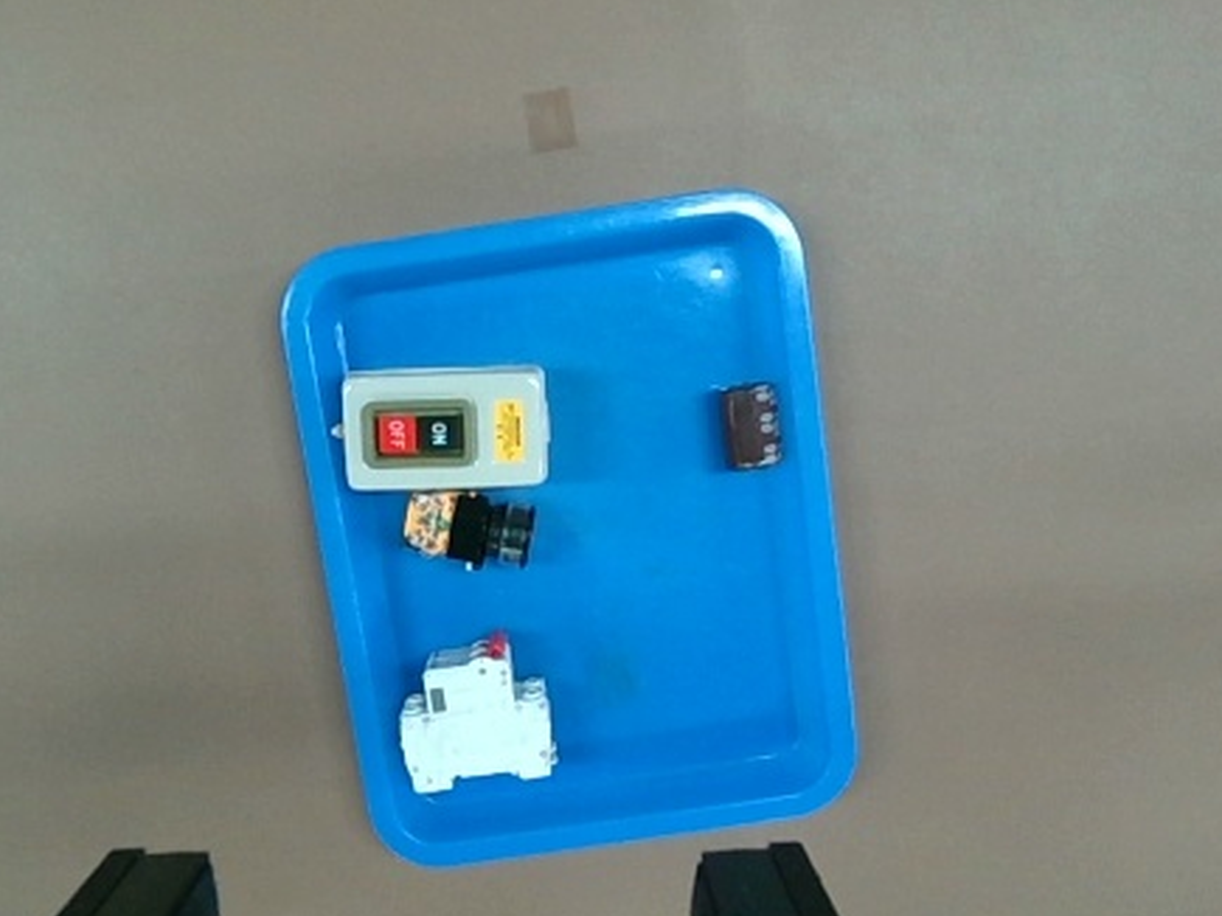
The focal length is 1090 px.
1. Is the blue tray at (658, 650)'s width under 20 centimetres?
no
